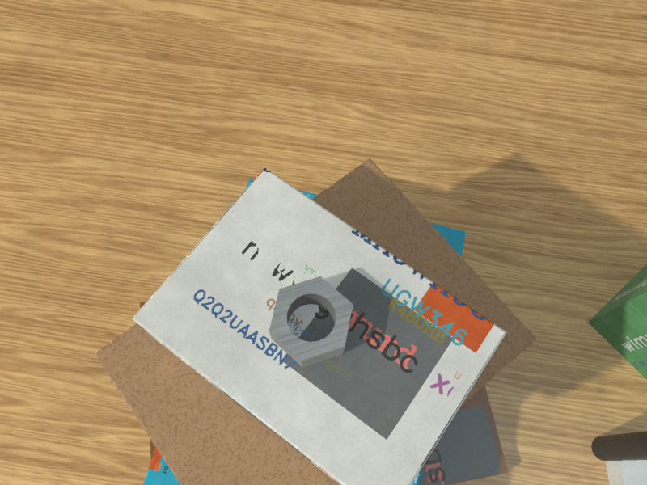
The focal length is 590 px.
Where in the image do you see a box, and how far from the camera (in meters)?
[351,393], 0.203 meters

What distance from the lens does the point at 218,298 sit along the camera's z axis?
213 mm

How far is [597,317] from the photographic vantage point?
348 millimetres

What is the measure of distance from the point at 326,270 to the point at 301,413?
5.2 centimetres

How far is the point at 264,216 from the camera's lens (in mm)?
225

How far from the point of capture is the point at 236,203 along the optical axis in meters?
0.227

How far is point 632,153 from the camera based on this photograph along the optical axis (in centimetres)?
40.4

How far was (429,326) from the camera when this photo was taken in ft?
0.694

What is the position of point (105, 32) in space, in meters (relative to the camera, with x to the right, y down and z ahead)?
(-0.159, -0.153, 0.429)

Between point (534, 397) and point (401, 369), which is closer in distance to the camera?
point (401, 369)

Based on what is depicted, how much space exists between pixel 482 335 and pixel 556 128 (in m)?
0.251

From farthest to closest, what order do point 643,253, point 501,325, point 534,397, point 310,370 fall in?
point 643,253, point 534,397, point 501,325, point 310,370

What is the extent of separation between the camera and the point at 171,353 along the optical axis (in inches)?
9.61

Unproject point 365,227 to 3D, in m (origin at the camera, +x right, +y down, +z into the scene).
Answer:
(0.019, -0.007, 0.266)

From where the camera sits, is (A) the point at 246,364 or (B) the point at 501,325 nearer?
(A) the point at 246,364

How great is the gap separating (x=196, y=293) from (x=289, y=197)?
51 mm

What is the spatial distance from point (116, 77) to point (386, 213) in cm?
25.1

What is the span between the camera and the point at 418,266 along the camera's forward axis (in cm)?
26.0
